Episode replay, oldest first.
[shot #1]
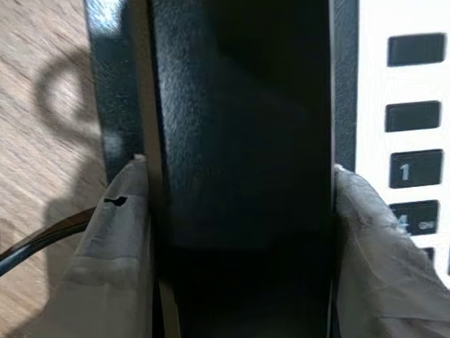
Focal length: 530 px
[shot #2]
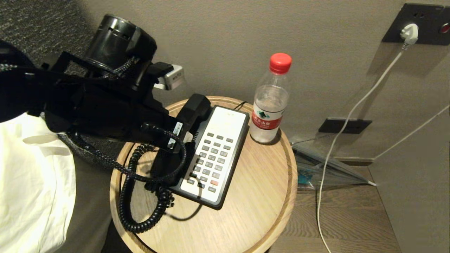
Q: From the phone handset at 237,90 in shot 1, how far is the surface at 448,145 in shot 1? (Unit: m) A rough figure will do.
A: 0.08
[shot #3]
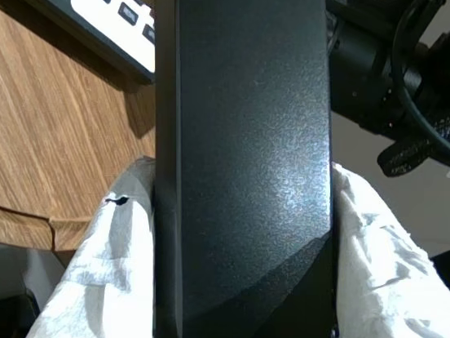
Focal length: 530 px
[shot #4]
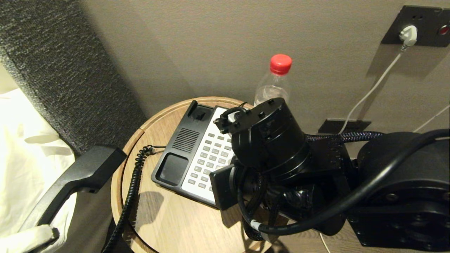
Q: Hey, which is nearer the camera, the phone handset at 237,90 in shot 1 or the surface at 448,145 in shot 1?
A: phone handset at 237,90 in shot 1
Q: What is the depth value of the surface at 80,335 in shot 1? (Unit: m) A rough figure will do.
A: 0.09
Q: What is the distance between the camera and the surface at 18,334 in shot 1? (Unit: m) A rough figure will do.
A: 0.20
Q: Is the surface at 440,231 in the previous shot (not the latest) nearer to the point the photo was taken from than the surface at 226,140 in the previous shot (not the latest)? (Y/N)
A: N
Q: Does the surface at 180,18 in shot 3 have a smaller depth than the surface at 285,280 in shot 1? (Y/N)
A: Y
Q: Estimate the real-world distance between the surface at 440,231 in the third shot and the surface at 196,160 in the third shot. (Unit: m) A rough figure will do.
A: 0.96
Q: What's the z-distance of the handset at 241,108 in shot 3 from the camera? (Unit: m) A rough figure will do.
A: 0.10
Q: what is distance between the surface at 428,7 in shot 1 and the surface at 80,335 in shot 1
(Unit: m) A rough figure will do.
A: 0.12
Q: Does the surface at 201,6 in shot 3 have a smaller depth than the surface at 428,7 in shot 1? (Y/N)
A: Y
